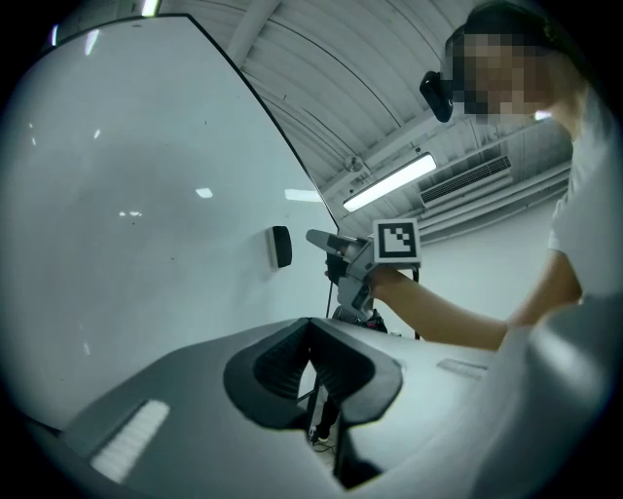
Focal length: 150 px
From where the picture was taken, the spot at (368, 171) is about 52.5 inches away.
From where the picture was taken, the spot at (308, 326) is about 3.9 inches away.
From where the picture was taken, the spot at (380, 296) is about 8.2 inches away.
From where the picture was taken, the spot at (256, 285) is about 12.7 inches away.
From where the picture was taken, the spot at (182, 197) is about 7.5 inches away.
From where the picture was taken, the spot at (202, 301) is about 8.4 inches away.
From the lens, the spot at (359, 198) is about 62.4 inches away.
